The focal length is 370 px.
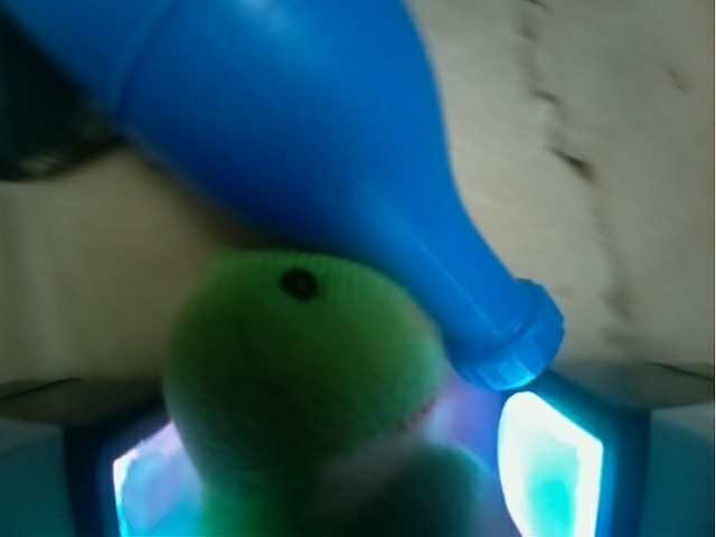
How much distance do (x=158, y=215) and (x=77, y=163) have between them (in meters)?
0.018

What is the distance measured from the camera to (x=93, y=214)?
0.196 feet

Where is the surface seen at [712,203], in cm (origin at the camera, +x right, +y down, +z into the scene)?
(6.2, -1.2, 5.4)

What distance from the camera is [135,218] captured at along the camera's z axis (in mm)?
60

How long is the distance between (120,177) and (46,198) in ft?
0.047

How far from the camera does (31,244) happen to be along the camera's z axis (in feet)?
0.197

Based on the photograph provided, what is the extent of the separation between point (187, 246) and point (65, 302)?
0.024 meters

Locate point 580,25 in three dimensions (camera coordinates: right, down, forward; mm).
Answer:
(38, -40, 54)

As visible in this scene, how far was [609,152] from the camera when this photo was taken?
54 millimetres

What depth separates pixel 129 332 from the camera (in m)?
0.060

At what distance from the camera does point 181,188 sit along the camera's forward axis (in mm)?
60

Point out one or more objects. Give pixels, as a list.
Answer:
- blue bottle (337, 147)
- green animal (297, 382)

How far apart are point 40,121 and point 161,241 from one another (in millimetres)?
28

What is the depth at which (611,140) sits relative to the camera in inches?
2.14

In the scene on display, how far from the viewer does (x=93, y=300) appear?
0.197 feet
